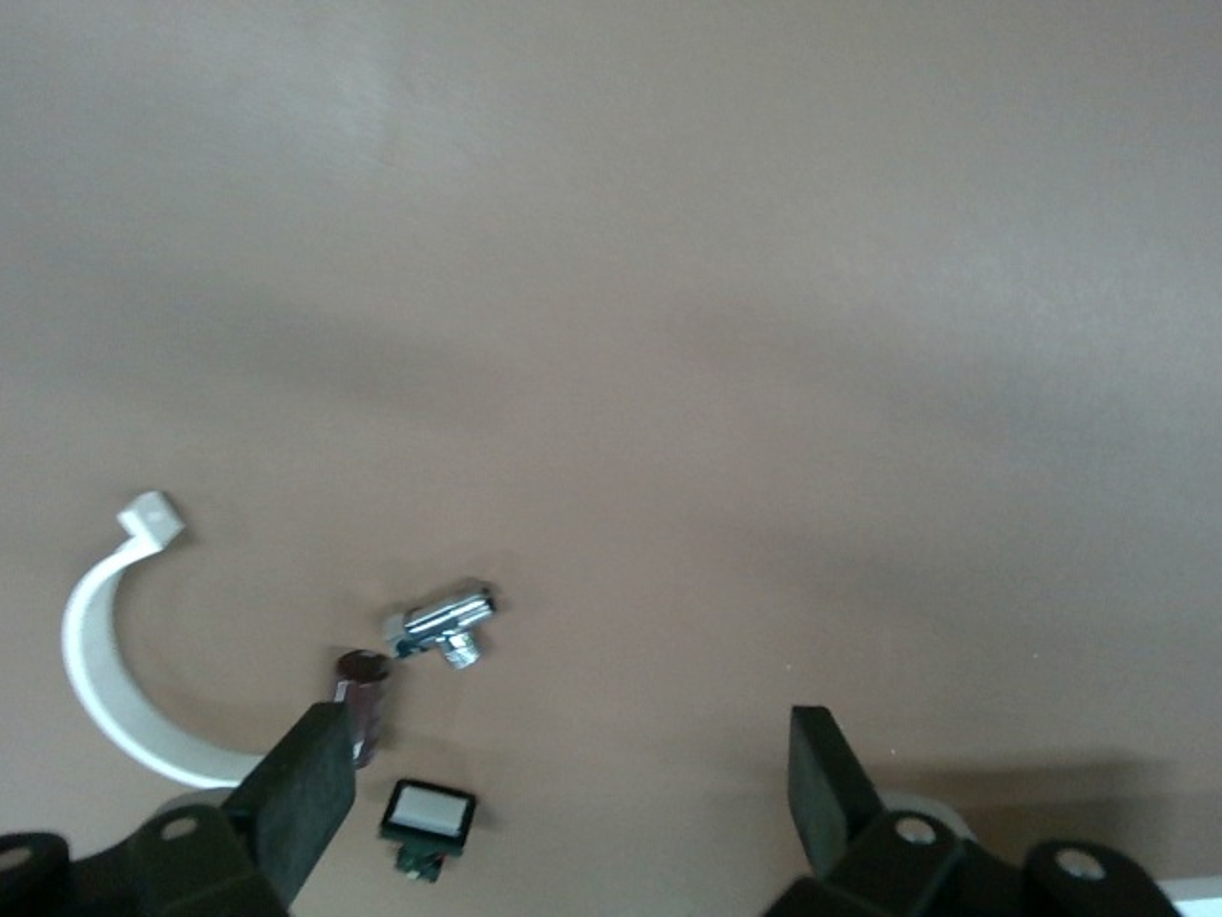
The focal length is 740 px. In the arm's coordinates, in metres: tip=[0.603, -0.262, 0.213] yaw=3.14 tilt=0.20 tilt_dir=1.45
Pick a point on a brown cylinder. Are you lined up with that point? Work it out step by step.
Brown cylinder: pixel (359, 677)
Where the gripper would land: (606, 465)
Error right in the picture: about -0.136 m
Error up in the picture: about -0.111 m
Picture right, in the arm's axes = (cos(yaw), sin(yaw)) = (cos(3.14), sin(3.14)) = (-1.000, 0.002)
Picture up, in the arm's axes = (-sin(yaw), cos(yaw)) = (-0.002, -1.000)
Move = error right * picture right + error up * picture up = -0.136 * (-1.000, 0.002) + (-0.111) * (-0.002, -1.000) = (0.136, 0.111) m
New position = tip + move = (0.603, -0.262) + (0.136, 0.111) = (0.739, -0.151) m
Length of the move = sqrt(0.136^2 + 0.111^2) = 0.176 m
Lined up (within 0.02 m)? 0.176 >= 0.02, so no
